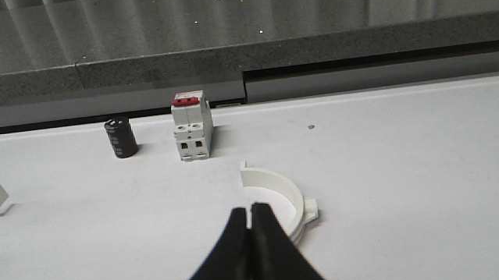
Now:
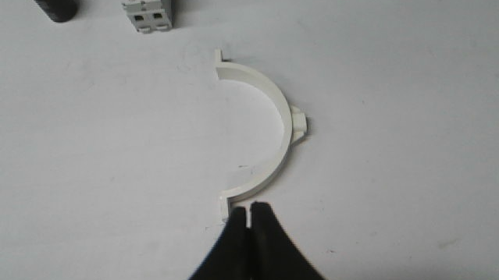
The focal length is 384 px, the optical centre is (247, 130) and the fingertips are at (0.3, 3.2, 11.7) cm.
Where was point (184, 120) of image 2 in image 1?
[210, 213]
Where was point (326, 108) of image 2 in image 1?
[337, 202]
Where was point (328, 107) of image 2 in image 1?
[338, 202]
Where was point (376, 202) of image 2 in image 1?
[389, 272]
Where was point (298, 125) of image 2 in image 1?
[309, 207]
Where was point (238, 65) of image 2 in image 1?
[259, 169]
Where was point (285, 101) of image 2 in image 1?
[299, 193]
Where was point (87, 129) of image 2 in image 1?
[126, 222]
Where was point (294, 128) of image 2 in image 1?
[306, 209]
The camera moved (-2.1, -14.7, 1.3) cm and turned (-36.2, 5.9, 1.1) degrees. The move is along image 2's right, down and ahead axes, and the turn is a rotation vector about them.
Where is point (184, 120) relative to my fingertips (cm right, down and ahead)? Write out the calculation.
In image 1: (210, 213)
Lens distortion: small
With the camera's turn undone = (210, 213) rotated by (36.2, -5.9, -1.1) degrees = (163, -41)
Parallax in y = -41 - 120 = -161 px
Pixels from centre = -41 - 130 = -171 px
Depth = (focal length × move down - pixels from centre × move ahead) / parallax = (384 × (-14.7) - (-171) × 1.3) / (-161) = (-5644.8 - (-222.3)) / (-161) = -5422.5 / (-161) = 33.7 cm
Right of the camera = (x - centre x) × depth / focal length = (184 - 247) × 33.7 / 384 = -5.5 cm
Down from the camera = (y - centre y) × depth / focal length = (120 - 130) × 33.7 / 384 = -0.9 cm
From the fingertips = (right, down, depth) - fingertips = (-5.5, -0.9, 33.7) - (0.3, 3.2, 11.7) = (-5.8, -4.1, 22.0) cm
Between the fingers? no
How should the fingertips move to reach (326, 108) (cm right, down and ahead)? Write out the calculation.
In image 1: (337, 202)
Lens distortion: small
With the camera's turn undone = (337, 202) rotated by (36.2, -5.9, -1.1) degrees = (300, -55)
Parallax in y = -55 - 108 = -163 px
Pixels from centre = -55 - 130 = -185 px
Depth = (focal length × move down - pixels from centre × move ahead) / parallax = (384 × (-14.7) - (-185) × 1.3) / (-163) = (-5644.8 - (-240.5)) / (-163) = -5404.3 / (-163) = 33.2 cm
Right of the camera = (x - centre x) × depth / focal length = (326 - 247) × 33.2 / 384 = 6.8 cm
Down from the camera = (y - centre y) × depth / focal length = (108 - 130) × 33.2 / 384 = -1.9 cm
From the fingertips = (right, down, depth) - fingertips = (6.8, -1.9, 33.2) - (0.3, 3.2, 11.7) = (6.5, -5.1, 21.5) cm
Between the fingers? no
